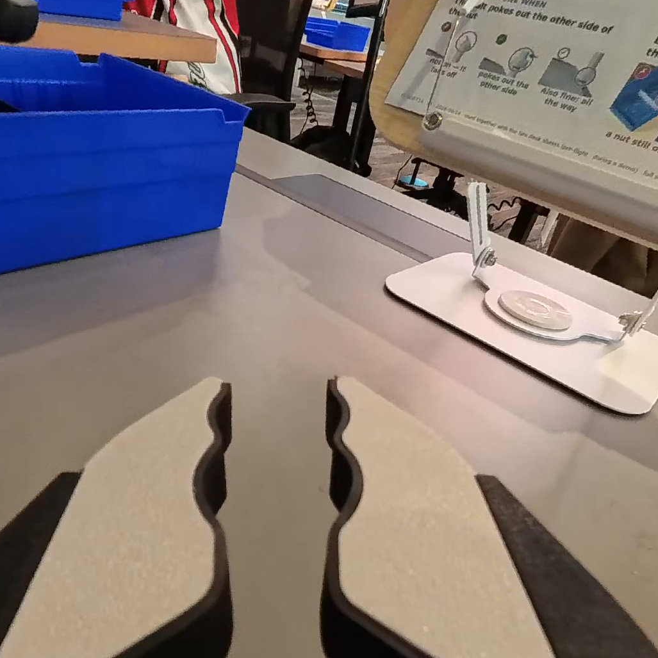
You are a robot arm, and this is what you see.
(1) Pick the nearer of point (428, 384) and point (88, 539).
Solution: point (88, 539)
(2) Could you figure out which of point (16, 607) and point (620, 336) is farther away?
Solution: point (620, 336)
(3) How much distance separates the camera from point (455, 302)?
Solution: 47.0 cm
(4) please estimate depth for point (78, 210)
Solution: 37.6 cm
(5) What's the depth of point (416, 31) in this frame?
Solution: 42.2 cm
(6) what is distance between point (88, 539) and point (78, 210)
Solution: 35.5 cm
